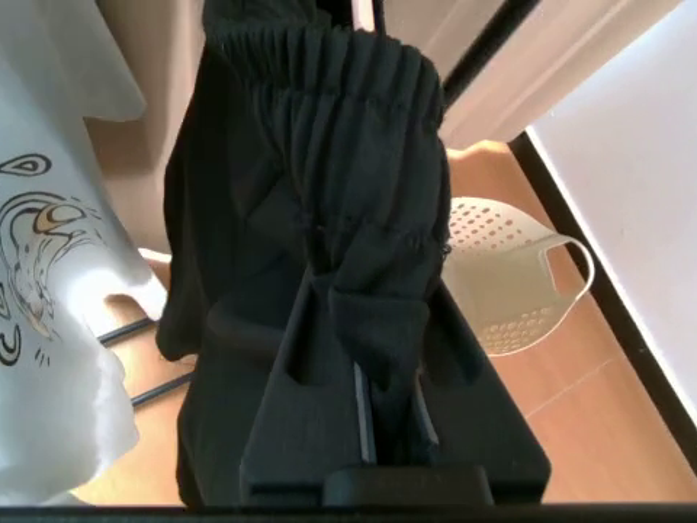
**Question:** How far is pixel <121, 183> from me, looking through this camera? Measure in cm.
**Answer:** Estimated at 67.4 cm.

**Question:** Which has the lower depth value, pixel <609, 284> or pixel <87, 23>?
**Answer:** It looks like pixel <87, 23> is nearer.

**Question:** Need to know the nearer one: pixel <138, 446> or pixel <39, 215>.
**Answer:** Pixel <39, 215> is closer to the camera.

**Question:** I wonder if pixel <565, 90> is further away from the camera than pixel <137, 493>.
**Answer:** yes

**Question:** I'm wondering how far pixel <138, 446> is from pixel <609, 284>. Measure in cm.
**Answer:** 138.3 cm or so.

